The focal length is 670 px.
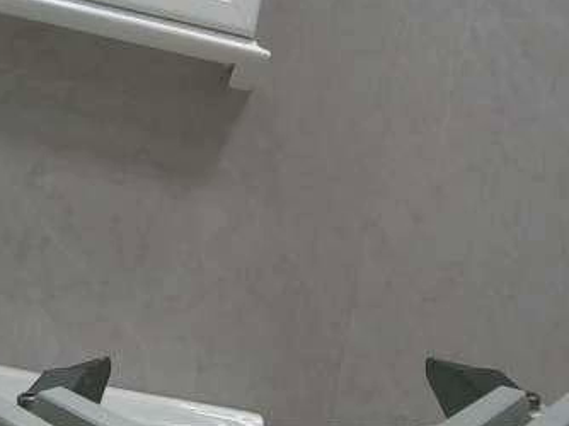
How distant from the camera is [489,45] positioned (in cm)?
83.3

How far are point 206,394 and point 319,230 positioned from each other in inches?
8.91

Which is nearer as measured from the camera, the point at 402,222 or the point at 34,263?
the point at 34,263

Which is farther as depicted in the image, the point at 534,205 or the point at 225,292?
the point at 534,205

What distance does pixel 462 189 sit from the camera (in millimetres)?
814

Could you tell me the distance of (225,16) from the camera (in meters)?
0.662

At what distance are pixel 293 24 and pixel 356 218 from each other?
0.241 meters

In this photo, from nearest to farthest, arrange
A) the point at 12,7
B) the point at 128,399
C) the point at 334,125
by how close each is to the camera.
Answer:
the point at 12,7
the point at 128,399
the point at 334,125

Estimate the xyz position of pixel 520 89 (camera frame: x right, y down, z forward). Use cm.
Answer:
(28.7, -15.1, 83.6)

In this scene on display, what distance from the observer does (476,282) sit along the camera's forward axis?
809 millimetres

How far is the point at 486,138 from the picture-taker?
0.824m

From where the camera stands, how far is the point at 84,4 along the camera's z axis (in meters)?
0.640

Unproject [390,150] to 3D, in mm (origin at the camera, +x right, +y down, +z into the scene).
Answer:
(125, -74, 802)

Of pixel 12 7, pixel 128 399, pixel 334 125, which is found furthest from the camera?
pixel 334 125

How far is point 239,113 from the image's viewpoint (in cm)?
77.3

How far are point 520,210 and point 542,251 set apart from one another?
0.185ft

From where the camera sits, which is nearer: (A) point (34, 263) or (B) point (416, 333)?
(A) point (34, 263)

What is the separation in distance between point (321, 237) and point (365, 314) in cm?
10.3

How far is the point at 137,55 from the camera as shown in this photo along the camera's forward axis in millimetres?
755

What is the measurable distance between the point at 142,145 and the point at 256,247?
17.5 centimetres

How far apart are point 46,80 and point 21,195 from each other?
0.434 feet

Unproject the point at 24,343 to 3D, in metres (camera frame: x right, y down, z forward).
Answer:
(-0.286, 0.144, 0.713)

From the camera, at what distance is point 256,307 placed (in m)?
0.762
